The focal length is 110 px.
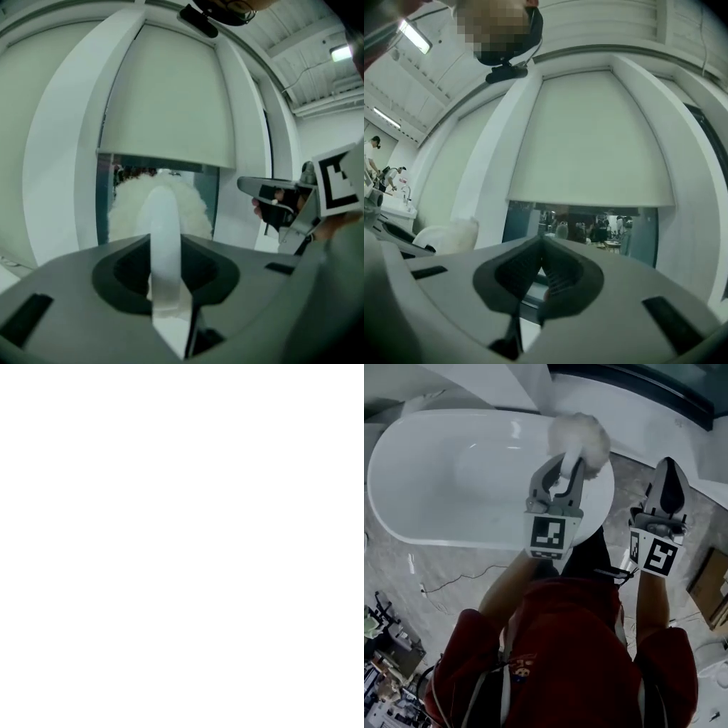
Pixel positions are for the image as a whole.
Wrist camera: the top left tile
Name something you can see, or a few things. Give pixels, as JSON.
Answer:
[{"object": "flat white handle", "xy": [164, 234]}]

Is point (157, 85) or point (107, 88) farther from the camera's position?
point (157, 85)

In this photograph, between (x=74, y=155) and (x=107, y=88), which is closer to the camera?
(x=74, y=155)

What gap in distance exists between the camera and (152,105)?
431mm

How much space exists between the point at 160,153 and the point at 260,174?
1.783 ft

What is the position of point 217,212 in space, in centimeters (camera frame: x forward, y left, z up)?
(83.5, -28.2, -23.9)

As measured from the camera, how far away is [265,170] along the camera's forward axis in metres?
0.520

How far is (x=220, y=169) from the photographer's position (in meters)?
0.809

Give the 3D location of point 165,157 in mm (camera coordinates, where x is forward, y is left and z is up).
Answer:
(469, 73, 107)

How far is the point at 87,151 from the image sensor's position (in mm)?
262

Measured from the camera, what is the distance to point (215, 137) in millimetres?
598

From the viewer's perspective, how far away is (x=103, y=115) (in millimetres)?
317

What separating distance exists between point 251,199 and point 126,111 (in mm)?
794

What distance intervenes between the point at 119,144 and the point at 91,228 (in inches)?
14.12

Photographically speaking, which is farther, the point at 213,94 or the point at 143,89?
the point at 213,94

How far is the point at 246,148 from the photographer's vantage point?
2.016ft

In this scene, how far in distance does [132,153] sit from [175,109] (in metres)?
0.320

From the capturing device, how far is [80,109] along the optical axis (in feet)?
0.615
